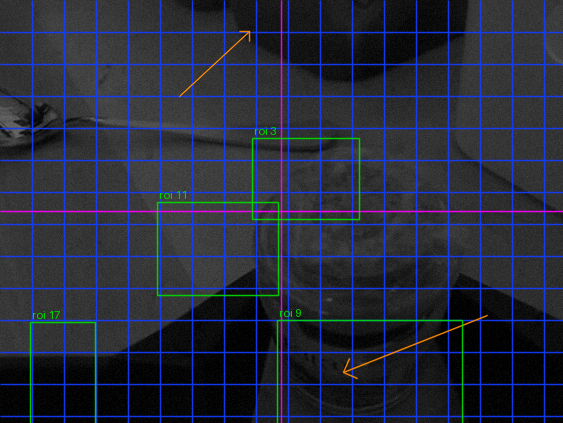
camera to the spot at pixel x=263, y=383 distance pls 0.099 meters
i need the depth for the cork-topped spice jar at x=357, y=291 0.057 meters
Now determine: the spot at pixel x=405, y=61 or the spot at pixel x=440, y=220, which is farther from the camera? The spot at pixel x=405, y=61
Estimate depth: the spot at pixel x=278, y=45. 0.228 meters
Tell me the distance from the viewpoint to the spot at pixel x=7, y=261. 0.142 meters
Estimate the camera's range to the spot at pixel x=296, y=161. 0.163 meters
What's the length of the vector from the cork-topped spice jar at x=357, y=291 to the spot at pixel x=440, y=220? 0.018 meters
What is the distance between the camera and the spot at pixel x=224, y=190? 0.155 meters
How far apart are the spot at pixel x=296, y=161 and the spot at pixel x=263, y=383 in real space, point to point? 0.093 meters
